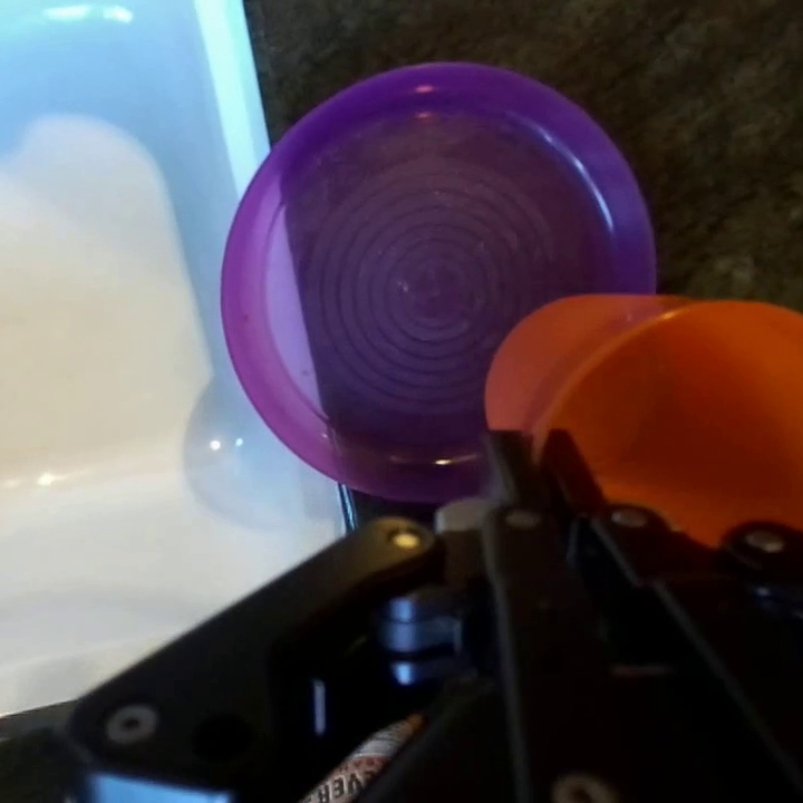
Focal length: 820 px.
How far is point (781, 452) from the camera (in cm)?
20.1
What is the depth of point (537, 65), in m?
0.35
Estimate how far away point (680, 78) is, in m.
0.35
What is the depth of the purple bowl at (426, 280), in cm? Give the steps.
Physical size ≈ 18.5 cm
Opposite edges: (272, 429), (570, 102)
Apparent size = √((570 − 272)² + (429 − 102)²) = 442 px
Depth = focal length × physical size / apparent size = 820 × 18.5 / 442 = 34.3 cm
